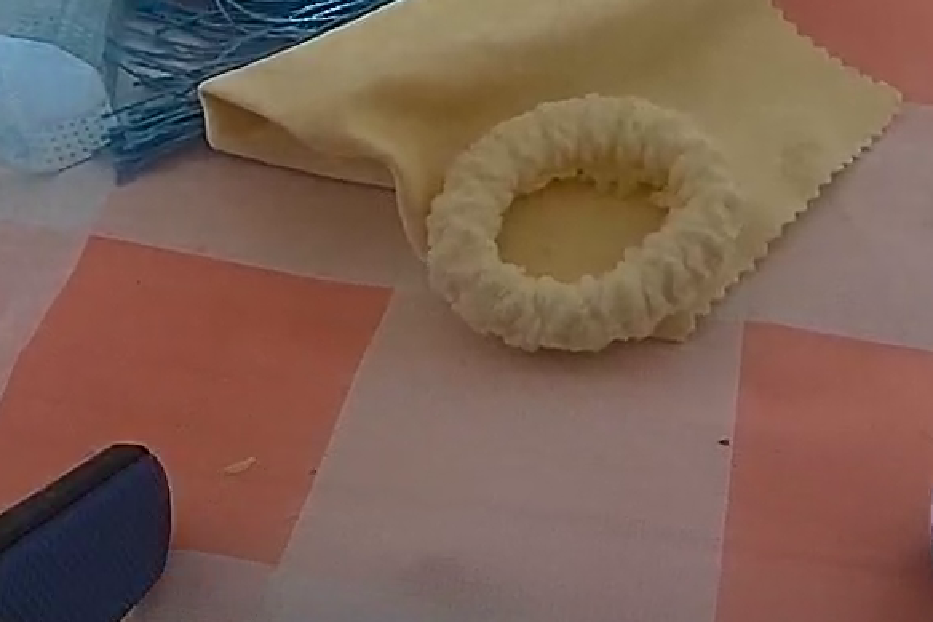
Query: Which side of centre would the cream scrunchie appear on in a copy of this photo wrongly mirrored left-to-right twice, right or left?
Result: right
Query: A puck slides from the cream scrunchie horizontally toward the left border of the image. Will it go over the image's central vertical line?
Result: yes
